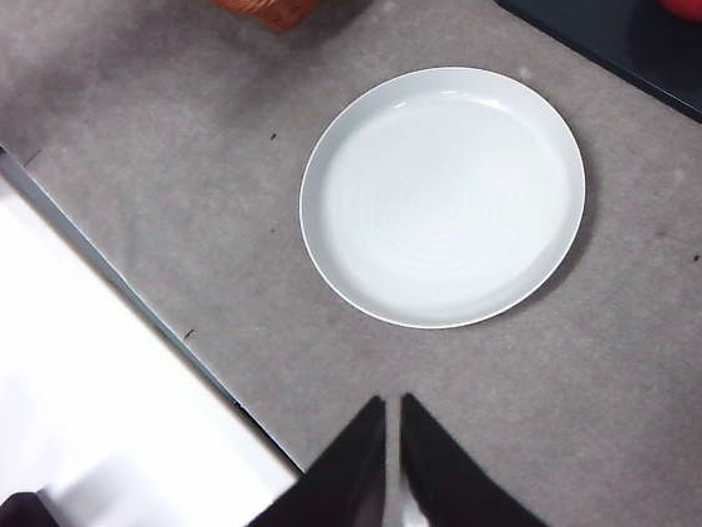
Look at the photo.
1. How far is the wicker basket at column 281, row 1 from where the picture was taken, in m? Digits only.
0.411
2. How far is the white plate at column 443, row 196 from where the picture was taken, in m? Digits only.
0.381
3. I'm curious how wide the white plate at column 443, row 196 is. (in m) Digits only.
0.184
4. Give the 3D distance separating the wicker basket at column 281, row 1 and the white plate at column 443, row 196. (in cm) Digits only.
18.7
